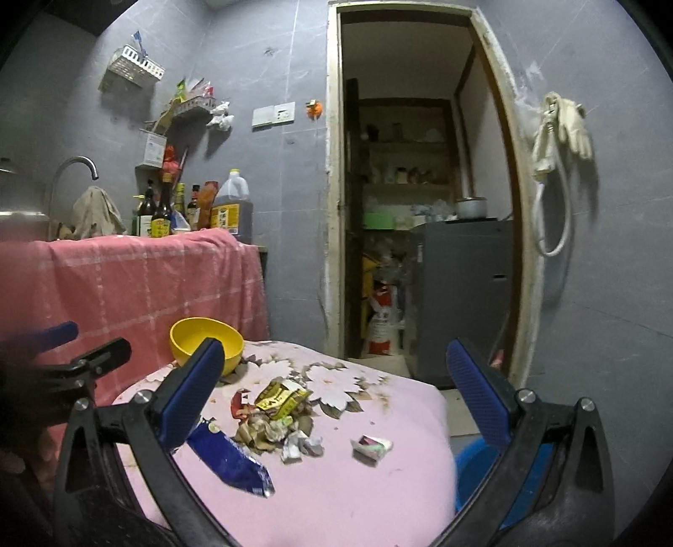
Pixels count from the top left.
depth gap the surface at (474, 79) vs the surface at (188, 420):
1143 mm
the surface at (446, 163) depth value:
1892 mm
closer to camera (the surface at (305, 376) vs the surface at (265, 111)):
the surface at (305, 376)
